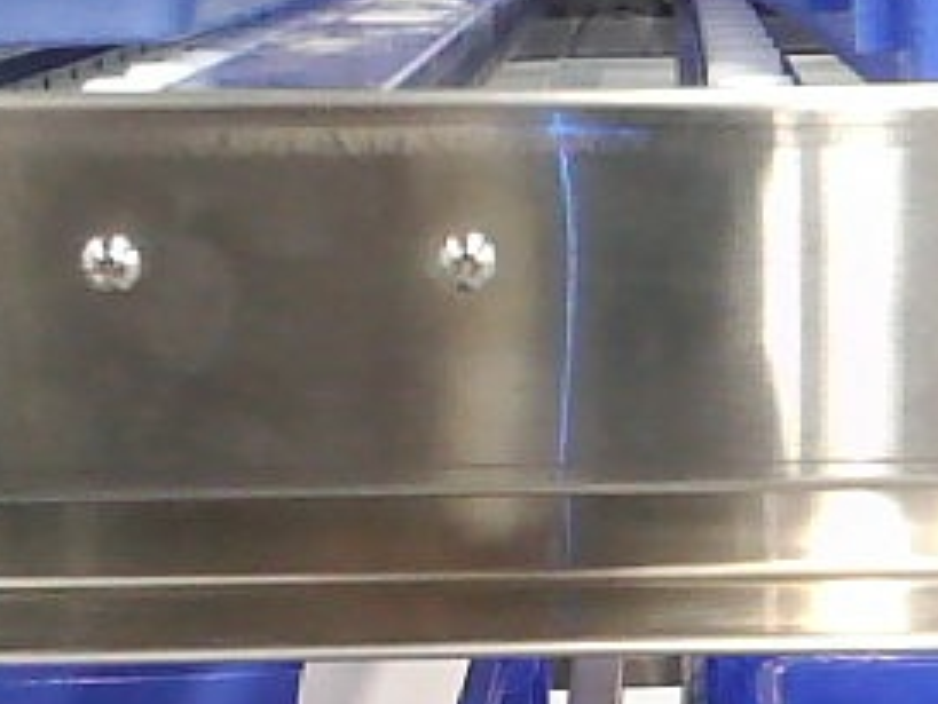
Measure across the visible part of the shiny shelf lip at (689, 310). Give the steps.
Actual size ≈ 9.2 cm
Opposite edges: (686, 100), (694, 636)
Apparent size = √((694 - 686)² + (636 - 100)²) = 536 px
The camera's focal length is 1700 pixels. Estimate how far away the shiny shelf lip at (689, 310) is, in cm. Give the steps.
Depth = focal length × actual size / apparent size = 1700 × 9.2 / 536 = 29.2 cm
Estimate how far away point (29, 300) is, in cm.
27.2
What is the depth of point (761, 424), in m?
0.28
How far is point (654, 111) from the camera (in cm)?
26.7
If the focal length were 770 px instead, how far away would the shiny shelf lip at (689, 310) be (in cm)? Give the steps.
Depth = focal length × actual size / apparent size = 770 × 9.2 / 536 = 13.2 cm
